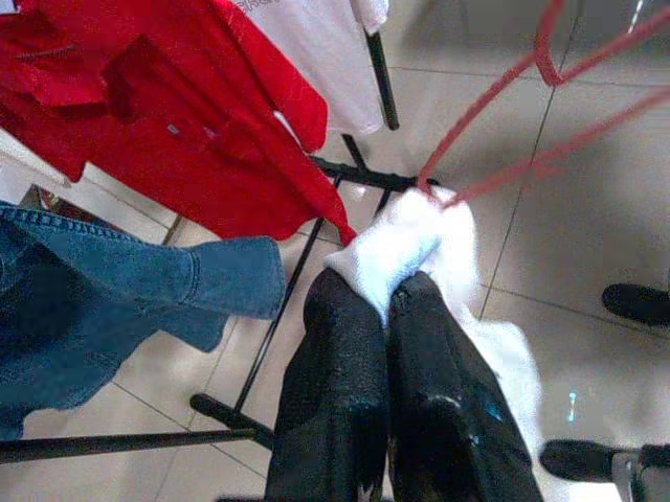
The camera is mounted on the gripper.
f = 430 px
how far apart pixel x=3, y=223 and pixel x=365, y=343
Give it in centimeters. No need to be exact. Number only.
33

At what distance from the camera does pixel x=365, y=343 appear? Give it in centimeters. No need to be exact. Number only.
7

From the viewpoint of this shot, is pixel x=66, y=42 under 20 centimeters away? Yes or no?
No.

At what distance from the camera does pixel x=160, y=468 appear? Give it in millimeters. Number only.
922

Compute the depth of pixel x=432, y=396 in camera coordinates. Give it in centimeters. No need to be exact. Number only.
6

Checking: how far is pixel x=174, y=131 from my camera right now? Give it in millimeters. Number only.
493

